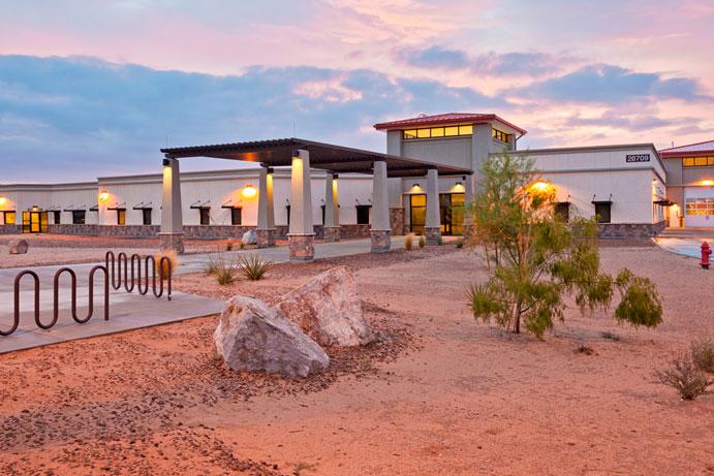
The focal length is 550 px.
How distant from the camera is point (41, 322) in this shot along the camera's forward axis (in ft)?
29.1

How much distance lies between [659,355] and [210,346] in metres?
6.55

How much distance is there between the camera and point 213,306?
35.2ft

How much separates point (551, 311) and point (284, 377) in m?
4.82

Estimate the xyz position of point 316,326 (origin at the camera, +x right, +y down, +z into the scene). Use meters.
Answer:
(-0.61, 1.34, 8.36)

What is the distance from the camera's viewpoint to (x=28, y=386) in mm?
5983

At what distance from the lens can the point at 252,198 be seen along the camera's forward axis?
1456 inches

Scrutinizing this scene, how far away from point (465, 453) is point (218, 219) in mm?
35307

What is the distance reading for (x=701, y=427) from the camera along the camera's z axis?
5488 millimetres

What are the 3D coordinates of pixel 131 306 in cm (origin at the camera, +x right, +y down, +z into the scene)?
(-438, 132, 1070)

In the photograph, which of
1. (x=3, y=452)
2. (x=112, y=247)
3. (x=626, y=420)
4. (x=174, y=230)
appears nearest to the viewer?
(x=3, y=452)

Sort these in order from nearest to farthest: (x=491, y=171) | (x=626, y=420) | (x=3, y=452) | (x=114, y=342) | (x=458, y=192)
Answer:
(x=3, y=452) < (x=626, y=420) < (x=114, y=342) < (x=491, y=171) < (x=458, y=192)

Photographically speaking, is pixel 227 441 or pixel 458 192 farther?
pixel 458 192

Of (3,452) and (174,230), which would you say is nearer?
(3,452)

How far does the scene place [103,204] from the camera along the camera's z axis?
1742 inches

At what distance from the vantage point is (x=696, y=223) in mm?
50335

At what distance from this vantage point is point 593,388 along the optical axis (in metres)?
6.67

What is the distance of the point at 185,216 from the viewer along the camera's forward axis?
3984cm

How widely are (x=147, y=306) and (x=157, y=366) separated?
4.05 meters

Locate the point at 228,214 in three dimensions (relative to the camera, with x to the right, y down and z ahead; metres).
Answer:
(-8.92, -1.66, 38.06)

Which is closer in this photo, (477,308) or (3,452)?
(3,452)

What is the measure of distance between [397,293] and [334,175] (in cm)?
2141

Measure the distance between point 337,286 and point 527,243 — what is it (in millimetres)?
3315
